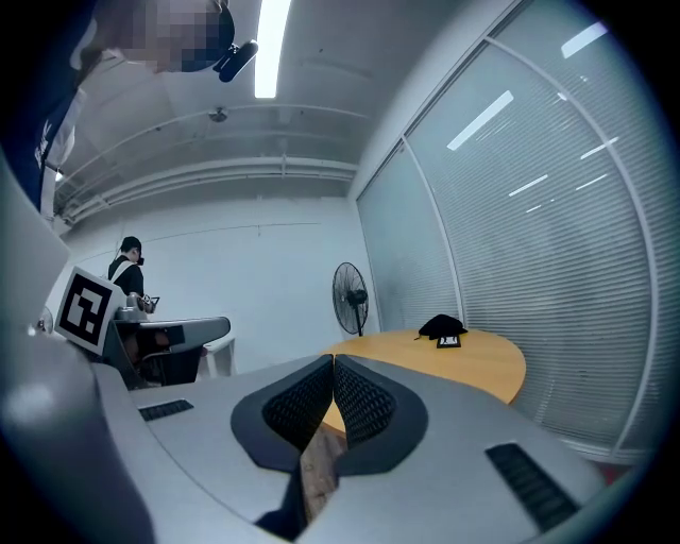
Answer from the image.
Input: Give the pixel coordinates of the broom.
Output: I can't find the broom in this picture.
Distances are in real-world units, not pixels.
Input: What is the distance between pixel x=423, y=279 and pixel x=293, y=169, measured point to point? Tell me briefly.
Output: Close to 1.90 m.
